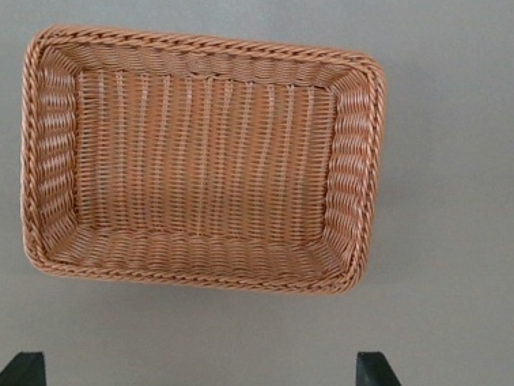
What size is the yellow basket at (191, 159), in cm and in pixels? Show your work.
True span: about 34.1 cm
Opposite edges: (22, 148), (376, 172)
Span in pixels = sqrt((376 - 22)^2 + (172 - 148)^2) = 355 px
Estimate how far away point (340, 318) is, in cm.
60.3
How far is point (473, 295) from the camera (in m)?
0.604
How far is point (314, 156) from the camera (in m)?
0.570
